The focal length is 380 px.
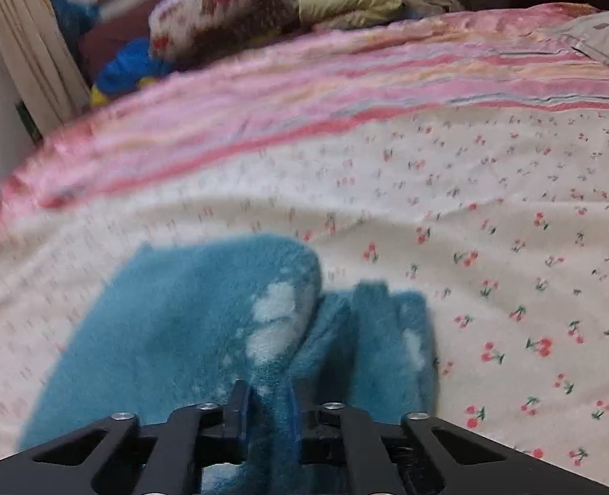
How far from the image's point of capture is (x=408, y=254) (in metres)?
0.301

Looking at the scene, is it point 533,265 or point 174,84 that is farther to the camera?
point 174,84

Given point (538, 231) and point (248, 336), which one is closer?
point (248, 336)

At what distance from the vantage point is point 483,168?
36.7 cm

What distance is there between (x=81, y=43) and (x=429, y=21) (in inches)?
78.52

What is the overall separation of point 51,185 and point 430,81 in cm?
76.5

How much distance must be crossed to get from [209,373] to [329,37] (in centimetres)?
93.4

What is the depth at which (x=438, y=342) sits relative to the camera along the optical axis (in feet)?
0.781

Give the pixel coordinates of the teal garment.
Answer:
[174, 330]

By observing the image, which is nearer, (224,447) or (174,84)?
(224,447)

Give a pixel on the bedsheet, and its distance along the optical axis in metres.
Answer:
(529,273), 0.256 metres

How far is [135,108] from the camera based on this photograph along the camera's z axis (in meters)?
0.928

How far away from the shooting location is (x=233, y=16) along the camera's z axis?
1.338m

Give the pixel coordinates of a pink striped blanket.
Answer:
[373, 90]

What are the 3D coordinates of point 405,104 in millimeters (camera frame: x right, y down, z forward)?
(139, -198, 496)

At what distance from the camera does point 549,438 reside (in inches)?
6.60

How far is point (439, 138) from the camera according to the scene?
42.1cm

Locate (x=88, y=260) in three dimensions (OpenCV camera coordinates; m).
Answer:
(-0.269, 0.011, 0.434)

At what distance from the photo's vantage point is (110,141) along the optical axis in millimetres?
775

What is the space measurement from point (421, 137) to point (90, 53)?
2197mm
